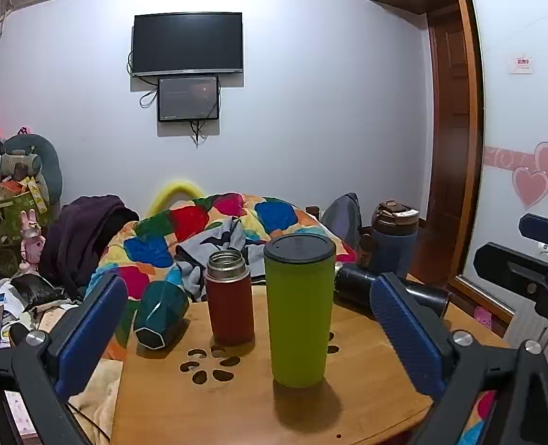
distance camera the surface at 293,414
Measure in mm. It's 270mm away.
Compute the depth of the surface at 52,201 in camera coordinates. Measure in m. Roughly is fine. 1.51m or so.
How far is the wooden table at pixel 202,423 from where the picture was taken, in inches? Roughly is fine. About 10in from the camera.
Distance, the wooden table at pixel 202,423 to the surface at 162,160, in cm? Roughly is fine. It's about 186cm.
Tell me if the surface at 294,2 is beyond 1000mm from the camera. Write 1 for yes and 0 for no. 1
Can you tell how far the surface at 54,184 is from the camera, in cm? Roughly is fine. Somewhere near 151cm.
